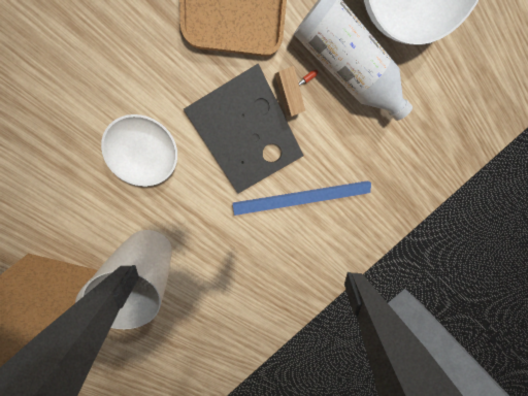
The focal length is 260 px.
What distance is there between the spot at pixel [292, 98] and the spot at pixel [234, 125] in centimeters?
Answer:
9.7
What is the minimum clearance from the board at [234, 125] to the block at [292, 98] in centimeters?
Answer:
0.6
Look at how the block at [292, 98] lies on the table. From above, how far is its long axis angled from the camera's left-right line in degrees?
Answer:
71
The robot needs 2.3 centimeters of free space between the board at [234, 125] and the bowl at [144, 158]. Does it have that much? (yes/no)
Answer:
Yes.
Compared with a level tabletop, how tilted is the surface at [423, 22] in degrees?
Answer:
42
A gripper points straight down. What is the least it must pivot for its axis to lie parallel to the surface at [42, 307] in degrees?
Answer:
0
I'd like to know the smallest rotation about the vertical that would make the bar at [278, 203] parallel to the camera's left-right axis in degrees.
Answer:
7
